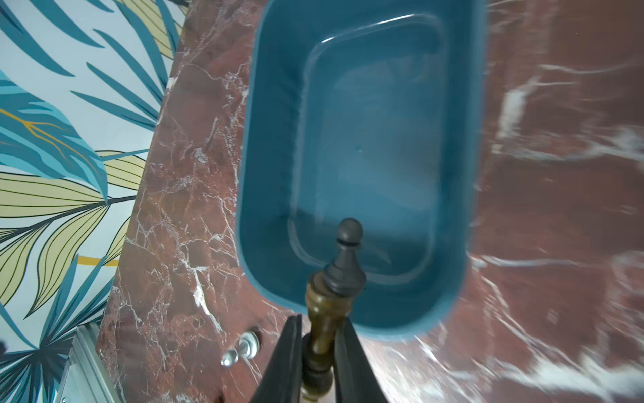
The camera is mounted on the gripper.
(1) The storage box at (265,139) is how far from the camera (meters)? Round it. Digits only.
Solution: 0.21
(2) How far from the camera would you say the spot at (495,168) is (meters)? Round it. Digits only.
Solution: 0.16
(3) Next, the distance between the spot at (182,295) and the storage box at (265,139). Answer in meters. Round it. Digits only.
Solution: 0.26
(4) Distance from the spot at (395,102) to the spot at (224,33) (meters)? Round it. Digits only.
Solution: 0.27
